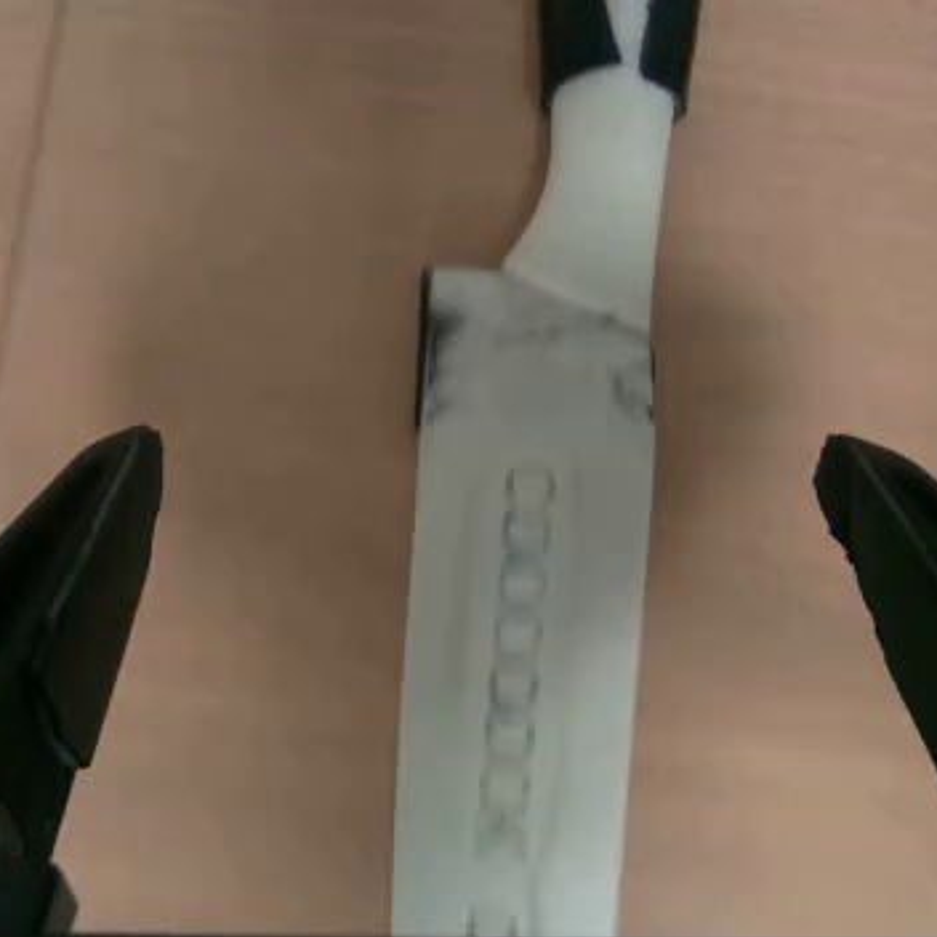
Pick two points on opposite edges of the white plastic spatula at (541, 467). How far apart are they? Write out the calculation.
Real span ≈ 4.6 cm
Opposite edges: (421, 457), (649, 477)
Span in the image = √((649 - 421)² + (477 - 457)²) = 229 px
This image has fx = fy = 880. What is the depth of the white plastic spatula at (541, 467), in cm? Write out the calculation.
Distance = focal length · real span / span in the image = 880 · 4.6 / 229 = 17.7 cm
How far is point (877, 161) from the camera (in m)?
0.20
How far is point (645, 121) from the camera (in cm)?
17.8
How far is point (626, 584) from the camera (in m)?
0.17
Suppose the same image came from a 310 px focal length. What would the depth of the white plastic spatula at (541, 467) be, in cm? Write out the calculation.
Distance = focal length · real span / span in the image = 310 · 4.6 / 229 = 6.2 cm
